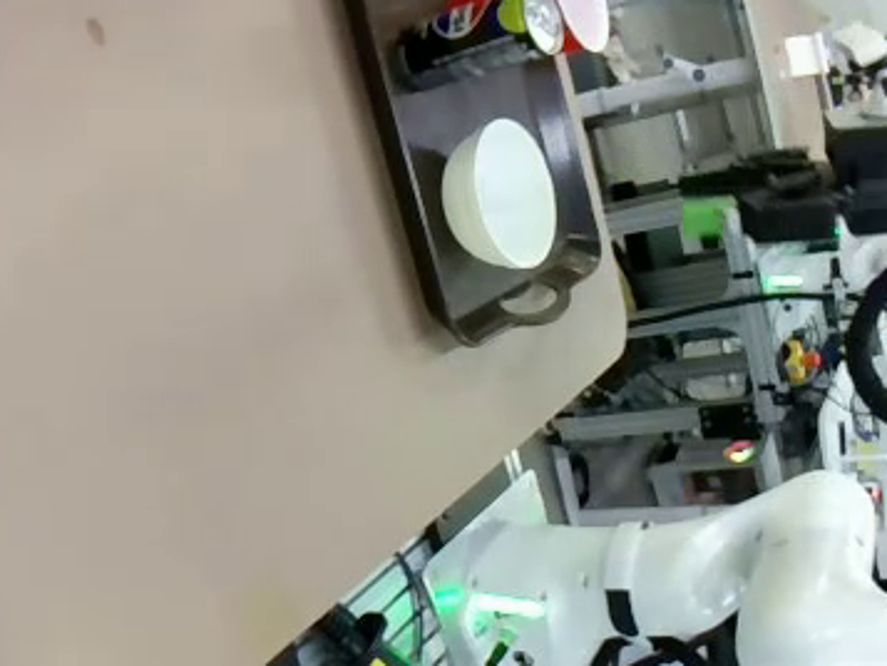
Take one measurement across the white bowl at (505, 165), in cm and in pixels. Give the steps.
Real size ~ 12.6 cm
Edges: (499, 120), (499, 264)
Size in the image = 264 - 120 = 144 px
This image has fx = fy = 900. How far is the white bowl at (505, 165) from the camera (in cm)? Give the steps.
Distance from the camera = focal length * real size / size in the image = 900 * 12.6 / 144 = 78.8 cm
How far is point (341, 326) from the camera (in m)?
0.659
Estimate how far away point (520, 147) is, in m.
0.766
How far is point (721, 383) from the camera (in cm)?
277.2
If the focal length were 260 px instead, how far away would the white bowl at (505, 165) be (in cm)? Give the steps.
Distance from the camera = focal length * real size / size in the image = 260 * 12.6 / 144 = 22.8 cm
